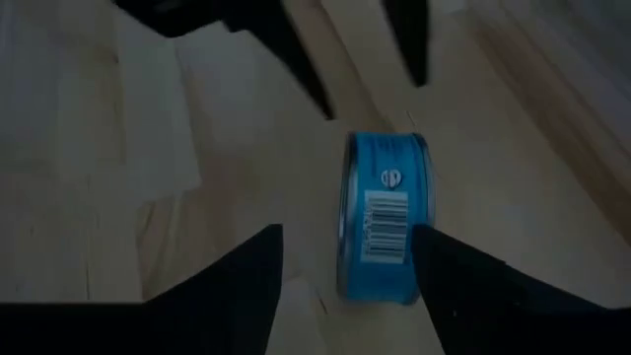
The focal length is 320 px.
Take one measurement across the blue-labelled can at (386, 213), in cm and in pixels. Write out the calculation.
Actual size ≈ 7.2 cm
Endpoints: (382, 300), (390, 134)
Size in pixels = sqrt((390 - 382)^2 + (300 - 134)^2) = 166 px
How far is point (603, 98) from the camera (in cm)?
25.6
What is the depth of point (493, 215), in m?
0.210
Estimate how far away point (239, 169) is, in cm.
22.1
